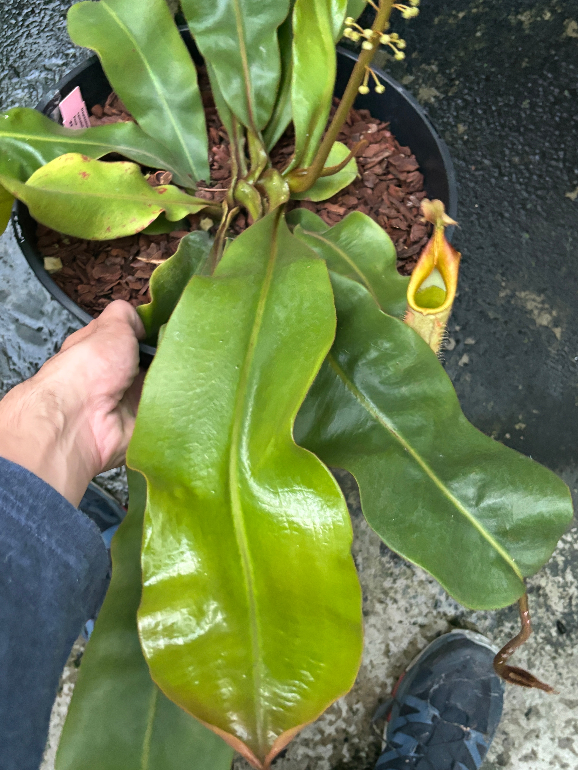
The nearer to the camera, of the pot rim near (52, 107) and the point at (215, 647), is the point at (215, 647).
In camera coordinates, the point at (467, 304) has a depth of 76.4 cm.
Relative to the camera, the leaf vein near (421, 463) sits at a depth of 46.4 cm.
From the lens, the black plastic pot near (376, 103) is about 64.0 cm away.
Of the point at (477, 30) and the point at (186, 437), the one sitting further away is the point at (477, 30).
The segment joining the point at (467, 304) and the leaf vein near (421, 463) has a length of 34.6 cm.
